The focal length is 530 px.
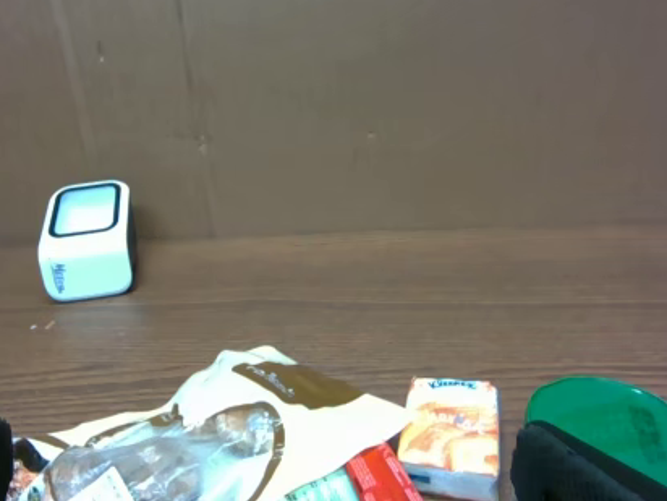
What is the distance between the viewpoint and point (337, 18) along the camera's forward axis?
53.8 centimetres

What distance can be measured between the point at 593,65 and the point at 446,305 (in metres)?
0.29

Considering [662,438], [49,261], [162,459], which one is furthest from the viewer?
[49,261]

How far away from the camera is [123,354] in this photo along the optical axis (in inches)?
16.70

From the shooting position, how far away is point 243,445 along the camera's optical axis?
11.76 inches

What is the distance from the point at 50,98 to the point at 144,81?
119 millimetres

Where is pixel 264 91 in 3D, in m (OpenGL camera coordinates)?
(-0.076, 0.173, -0.569)

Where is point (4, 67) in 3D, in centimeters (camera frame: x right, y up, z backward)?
(-38.1, 21.3, -56.2)

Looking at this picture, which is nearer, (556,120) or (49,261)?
(49,261)

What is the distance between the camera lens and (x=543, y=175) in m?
0.60

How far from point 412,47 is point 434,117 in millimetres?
76

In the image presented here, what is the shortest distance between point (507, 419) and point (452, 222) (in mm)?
309

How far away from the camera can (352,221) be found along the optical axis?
62.9 cm

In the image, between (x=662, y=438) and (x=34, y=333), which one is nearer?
(x=662, y=438)

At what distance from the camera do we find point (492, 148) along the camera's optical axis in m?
0.59

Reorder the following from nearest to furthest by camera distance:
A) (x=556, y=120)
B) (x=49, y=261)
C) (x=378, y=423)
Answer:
(x=378, y=423), (x=49, y=261), (x=556, y=120)

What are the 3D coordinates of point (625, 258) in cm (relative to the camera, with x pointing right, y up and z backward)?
(27.9, -0.8, -54.5)

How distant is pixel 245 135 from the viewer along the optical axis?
590 millimetres

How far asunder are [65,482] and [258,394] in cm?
11.9

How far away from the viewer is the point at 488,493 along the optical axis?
290 mm

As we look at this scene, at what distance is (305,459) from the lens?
28.8 cm

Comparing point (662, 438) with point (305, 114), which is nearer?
point (662, 438)

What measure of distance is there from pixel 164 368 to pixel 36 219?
14.55 inches
